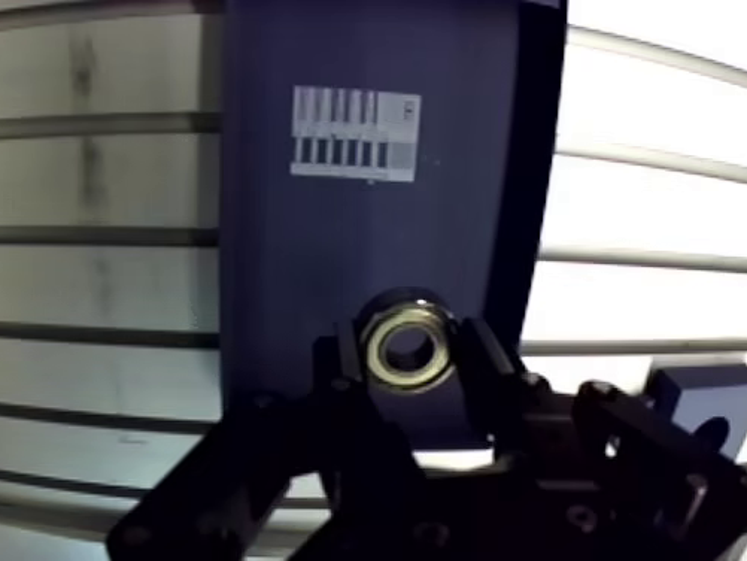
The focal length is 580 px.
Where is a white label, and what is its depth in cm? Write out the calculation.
Location: (354, 123)
Opposite edges: (291, 130), (416, 138)
Apparent size = √((416 - 291)² + (138 - 130)²) = 125 px
Physical size ≈ 5.0 cm
Distance = focal length · physical size / apparent size = 580 · 5.0 / 125 = 23.2 cm
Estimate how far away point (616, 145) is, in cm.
23.2
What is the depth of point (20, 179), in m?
0.231
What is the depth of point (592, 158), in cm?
23.3
